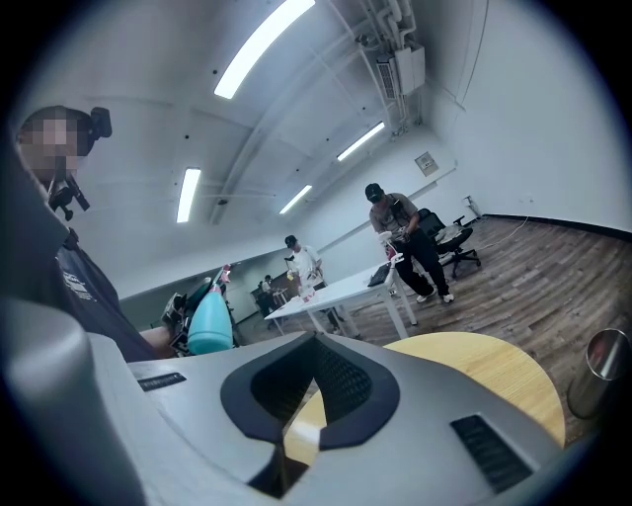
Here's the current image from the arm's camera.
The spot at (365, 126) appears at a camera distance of 3.01 m.
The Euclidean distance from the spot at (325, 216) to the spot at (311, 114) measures 3.55 m.
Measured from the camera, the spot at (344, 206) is 5.14 m away.
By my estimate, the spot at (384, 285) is 1.02 m from the camera.
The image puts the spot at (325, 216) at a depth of 5.62 m.
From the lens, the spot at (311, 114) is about 2.44 m away.
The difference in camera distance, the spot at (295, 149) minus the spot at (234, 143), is 0.86 m.
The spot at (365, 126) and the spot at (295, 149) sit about 1.89 m from each other.
